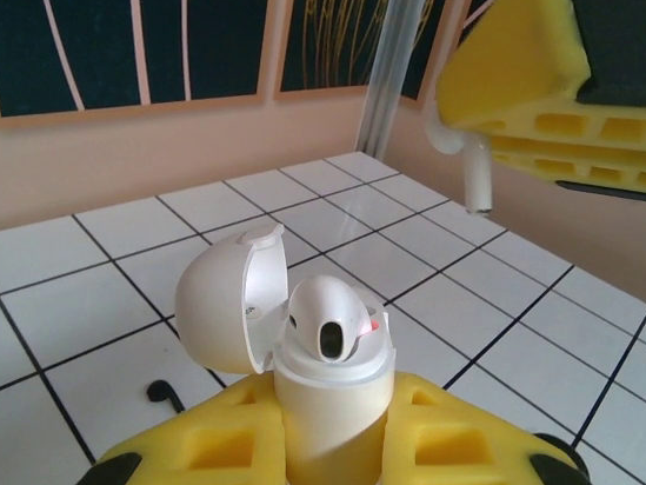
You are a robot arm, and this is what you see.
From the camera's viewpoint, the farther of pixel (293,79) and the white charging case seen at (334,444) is pixel (293,79).
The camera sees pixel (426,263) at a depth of 56.5cm.
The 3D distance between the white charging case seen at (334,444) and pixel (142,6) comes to 51.7cm.
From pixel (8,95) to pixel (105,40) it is 10.5cm.
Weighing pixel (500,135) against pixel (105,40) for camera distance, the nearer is pixel (500,135).
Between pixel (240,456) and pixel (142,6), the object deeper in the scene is pixel (142,6).
